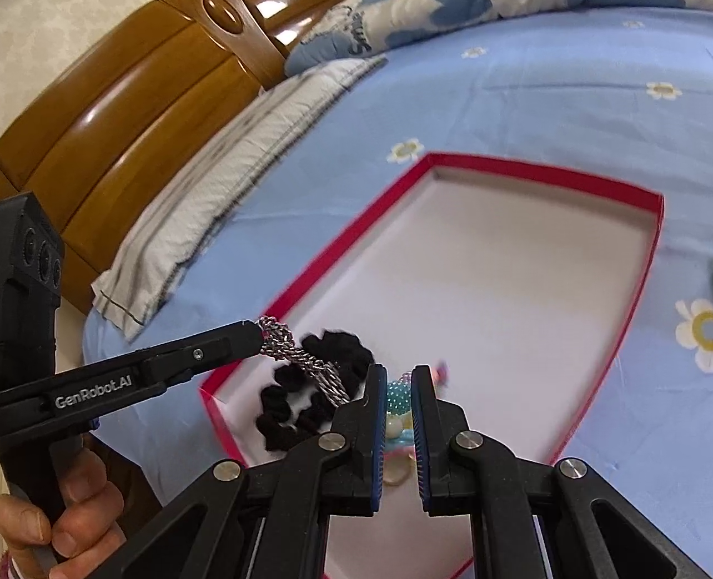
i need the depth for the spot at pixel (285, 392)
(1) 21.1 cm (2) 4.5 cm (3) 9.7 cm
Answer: 1
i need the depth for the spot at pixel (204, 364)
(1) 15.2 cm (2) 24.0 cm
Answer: 1
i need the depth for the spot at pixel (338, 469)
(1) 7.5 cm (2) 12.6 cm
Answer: 1
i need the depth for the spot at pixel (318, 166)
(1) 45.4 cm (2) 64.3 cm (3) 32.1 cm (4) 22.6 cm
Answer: 1
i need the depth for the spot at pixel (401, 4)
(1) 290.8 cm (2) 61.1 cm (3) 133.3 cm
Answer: 2
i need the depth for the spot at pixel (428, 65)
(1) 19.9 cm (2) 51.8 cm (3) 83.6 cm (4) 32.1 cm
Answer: 2
